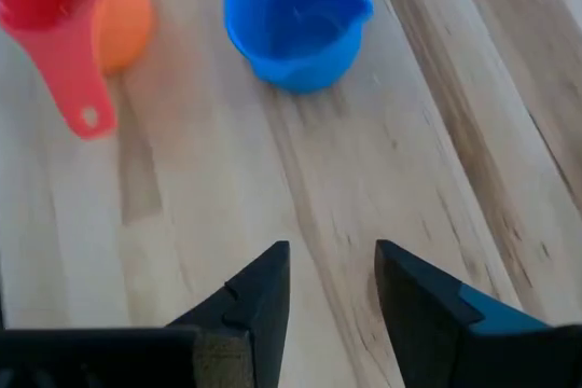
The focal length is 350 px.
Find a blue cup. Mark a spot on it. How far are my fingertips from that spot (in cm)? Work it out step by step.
Where the fingertips would meet: pixel (337, 254), depth: about 10.9 cm
Blue cup: pixel (294, 37), depth: about 22.8 cm
Ahead = object depth - fingertip depth = 22.8 - 10.9 = 11.9 cm
Right of the fingertips: about -1.6 cm
Down from the fingertips: about -12.2 cm
Straight-line distance = sqrt(ahead^2 + right^2 + down^2) = sqrt(11.9^2 + (-1.6)^2 + (-12.2)^2) = 17.1 cm
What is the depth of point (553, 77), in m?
0.19
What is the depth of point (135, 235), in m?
0.23
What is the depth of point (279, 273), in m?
0.08
